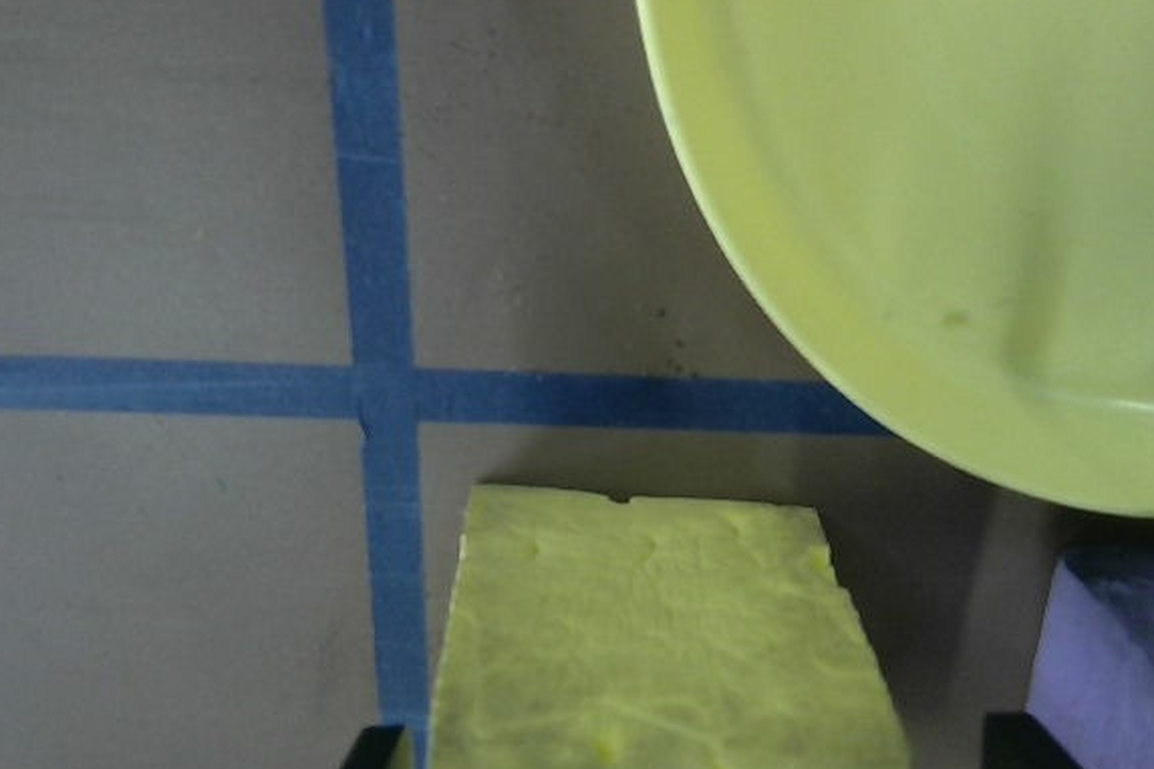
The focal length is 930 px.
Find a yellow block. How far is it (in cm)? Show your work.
Position in the image: (657, 697)
Edge pixels: (436, 680), (883, 680)
Span in the image = 883 − 436 = 447 px
True span ≈ 6.0 cm
Depth = focal length × true span / span in the image = 930 × 6.0 / 447 = 12.5 cm
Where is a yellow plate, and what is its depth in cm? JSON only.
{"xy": [979, 172], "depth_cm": 14.0}
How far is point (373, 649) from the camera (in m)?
0.181
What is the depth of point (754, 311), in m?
0.153
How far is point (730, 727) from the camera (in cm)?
11.6
